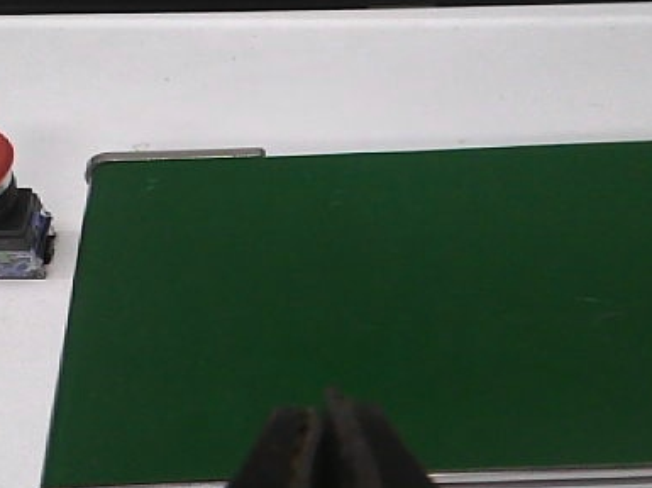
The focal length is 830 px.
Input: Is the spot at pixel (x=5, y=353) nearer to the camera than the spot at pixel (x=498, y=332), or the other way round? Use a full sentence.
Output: Comparing the spot at pixel (x=498, y=332) and the spot at pixel (x=5, y=353), the smaller distance from the camera belongs to the spot at pixel (x=498, y=332).
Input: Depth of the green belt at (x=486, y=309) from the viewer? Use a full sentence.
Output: The green belt at (x=486, y=309) sits 324 mm from the camera.
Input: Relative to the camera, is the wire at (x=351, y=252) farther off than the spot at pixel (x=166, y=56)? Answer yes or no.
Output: No wire in view, so I can't say.
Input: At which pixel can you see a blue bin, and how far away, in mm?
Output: I can't answer that: there isn't a blue bin in the photo.
